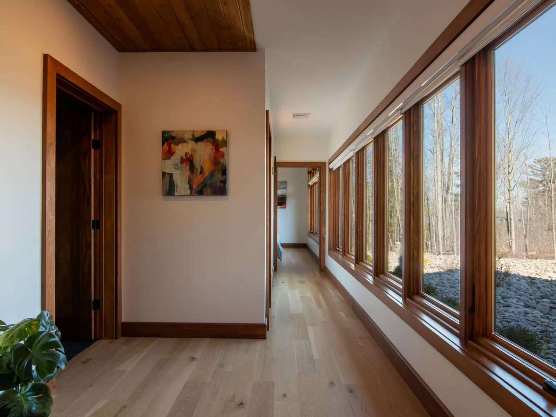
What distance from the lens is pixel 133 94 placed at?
2894 millimetres

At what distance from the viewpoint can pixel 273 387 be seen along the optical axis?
206cm

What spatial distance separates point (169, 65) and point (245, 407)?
113 inches

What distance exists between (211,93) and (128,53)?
87cm

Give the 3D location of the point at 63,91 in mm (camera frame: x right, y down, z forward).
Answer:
(-1618, -879, 2306)

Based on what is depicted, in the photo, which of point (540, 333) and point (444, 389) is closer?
point (540, 333)

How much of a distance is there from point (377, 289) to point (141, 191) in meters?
2.36

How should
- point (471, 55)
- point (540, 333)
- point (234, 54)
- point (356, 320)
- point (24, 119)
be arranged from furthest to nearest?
point (356, 320), point (234, 54), point (24, 119), point (471, 55), point (540, 333)

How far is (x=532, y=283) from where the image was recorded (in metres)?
1.24

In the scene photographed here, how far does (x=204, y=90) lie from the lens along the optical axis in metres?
2.88

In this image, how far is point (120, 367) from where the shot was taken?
232 cm

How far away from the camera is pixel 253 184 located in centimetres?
288

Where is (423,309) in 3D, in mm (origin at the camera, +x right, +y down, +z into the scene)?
(970, 673, 2063)

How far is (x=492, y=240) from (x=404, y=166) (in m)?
1.04

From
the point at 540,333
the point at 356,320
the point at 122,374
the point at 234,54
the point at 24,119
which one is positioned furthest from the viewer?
the point at 356,320

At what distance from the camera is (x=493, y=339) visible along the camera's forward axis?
1.45 metres

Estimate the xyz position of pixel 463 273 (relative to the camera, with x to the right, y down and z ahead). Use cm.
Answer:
(93, 33, 155)

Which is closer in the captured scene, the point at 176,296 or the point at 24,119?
the point at 24,119

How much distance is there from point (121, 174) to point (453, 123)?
2.72m

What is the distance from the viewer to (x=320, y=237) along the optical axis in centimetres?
615

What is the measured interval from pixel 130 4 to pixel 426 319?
290 cm

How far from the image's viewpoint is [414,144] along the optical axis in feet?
7.61
